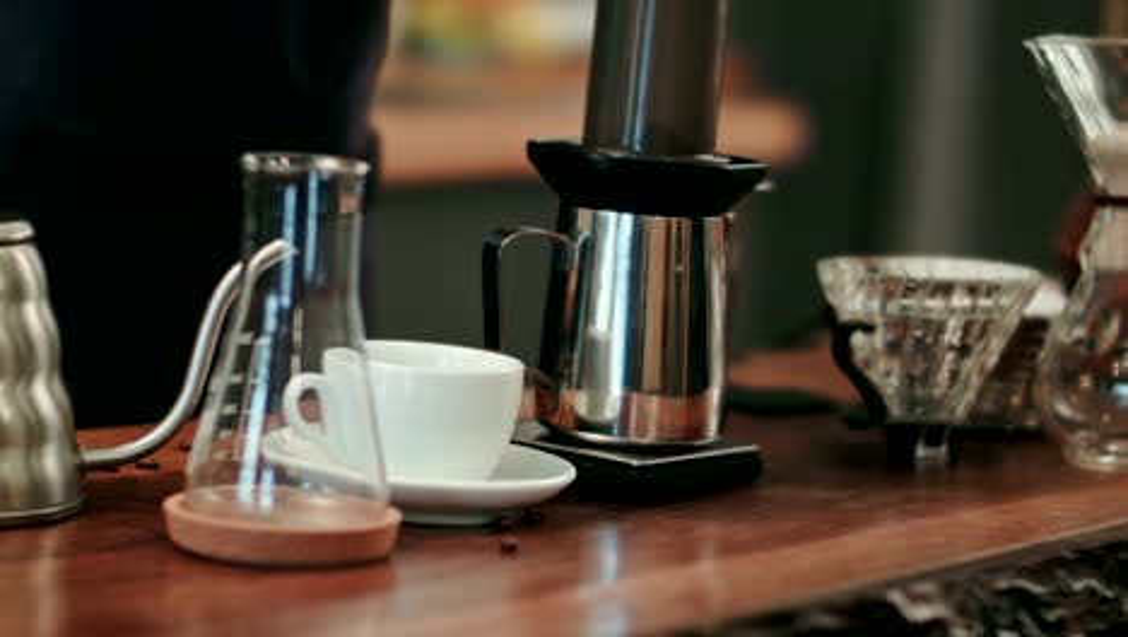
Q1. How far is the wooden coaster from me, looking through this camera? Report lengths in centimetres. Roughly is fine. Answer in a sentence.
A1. Looking through the camera, the wooden coaster is about 145 cm away.

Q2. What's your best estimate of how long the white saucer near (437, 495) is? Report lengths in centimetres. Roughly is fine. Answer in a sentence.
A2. Judging from the image, the white saucer near (437, 495) is about 15 cm long.

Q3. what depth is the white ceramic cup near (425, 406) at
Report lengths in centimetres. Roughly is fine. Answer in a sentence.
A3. The camera sees the white ceramic cup near (425, 406) at a depth of 154 cm.

